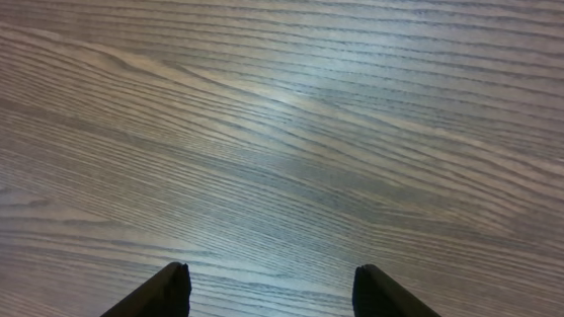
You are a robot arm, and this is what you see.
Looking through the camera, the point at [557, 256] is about 10.9 in away.
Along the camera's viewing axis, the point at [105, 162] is 12.3 in out.
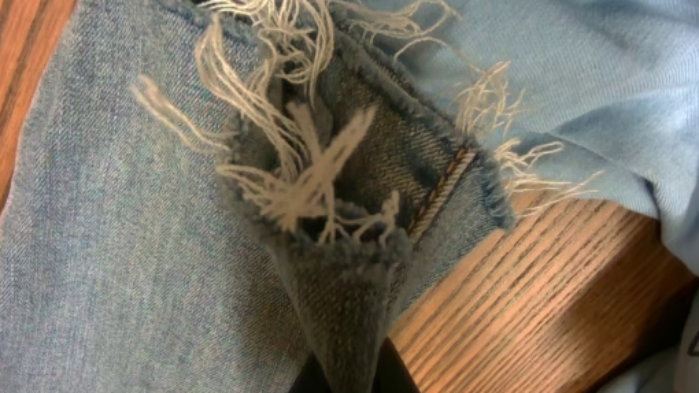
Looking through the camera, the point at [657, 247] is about 5.8 in away.
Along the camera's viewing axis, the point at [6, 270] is 6.3 in out.
